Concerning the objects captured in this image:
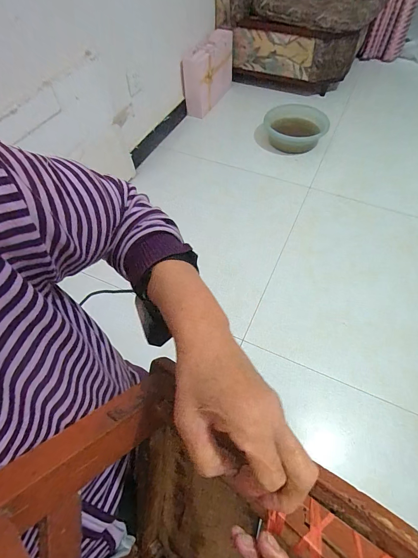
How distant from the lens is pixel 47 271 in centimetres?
24.5

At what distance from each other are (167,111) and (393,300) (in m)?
1.182

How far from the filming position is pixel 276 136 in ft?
4.680

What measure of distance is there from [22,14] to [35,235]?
912 millimetres

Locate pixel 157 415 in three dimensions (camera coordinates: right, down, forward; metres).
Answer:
(-0.050, 0.133, 0.300)

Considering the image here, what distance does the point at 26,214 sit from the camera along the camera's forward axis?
0.210 metres

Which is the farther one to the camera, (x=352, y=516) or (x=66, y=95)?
(x=66, y=95)

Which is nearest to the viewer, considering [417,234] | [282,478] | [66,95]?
[282,478]

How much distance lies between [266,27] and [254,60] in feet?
0.479

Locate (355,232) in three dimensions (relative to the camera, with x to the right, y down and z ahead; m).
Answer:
(0.566, -0.180, 1.193)

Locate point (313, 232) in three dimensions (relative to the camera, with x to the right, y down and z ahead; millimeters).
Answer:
(392, -176, 1158)

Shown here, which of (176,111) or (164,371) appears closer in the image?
(164,371)

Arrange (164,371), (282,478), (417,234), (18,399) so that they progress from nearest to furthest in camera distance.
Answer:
1. (282,478)
2. (18,399)
3. (164,371)
4. (417,234)

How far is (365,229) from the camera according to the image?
1207mm

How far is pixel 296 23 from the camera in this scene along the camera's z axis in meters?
1.388

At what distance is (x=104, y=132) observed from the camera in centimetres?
109.8

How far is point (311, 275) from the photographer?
3.408 feet

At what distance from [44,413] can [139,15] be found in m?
1.504

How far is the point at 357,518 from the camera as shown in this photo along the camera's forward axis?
8.84 inches

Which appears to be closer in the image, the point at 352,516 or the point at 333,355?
the point at 352,516

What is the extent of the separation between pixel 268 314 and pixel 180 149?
0.896 m

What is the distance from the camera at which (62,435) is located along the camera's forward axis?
248mm

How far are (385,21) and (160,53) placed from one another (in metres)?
1.218
